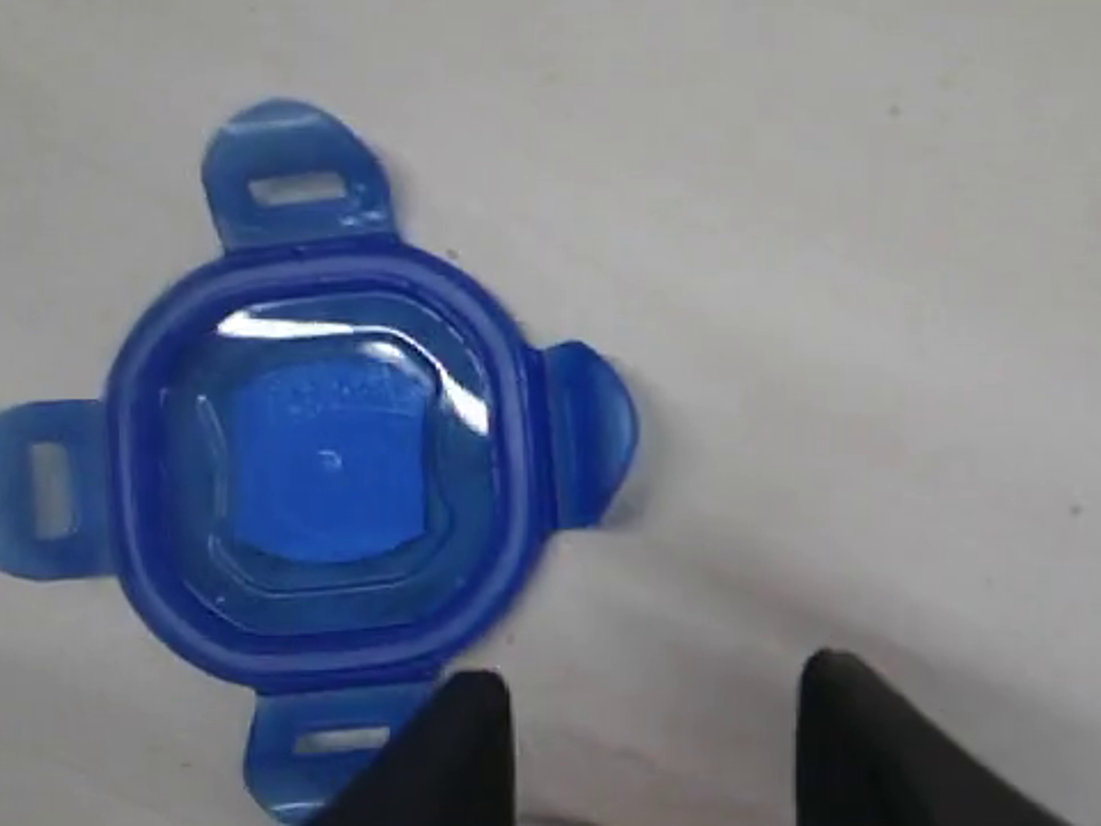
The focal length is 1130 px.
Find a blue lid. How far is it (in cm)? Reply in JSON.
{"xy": [322, 471], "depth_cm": 20.7}
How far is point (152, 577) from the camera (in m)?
0.206
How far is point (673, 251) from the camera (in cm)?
20.5
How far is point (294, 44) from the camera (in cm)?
21.6
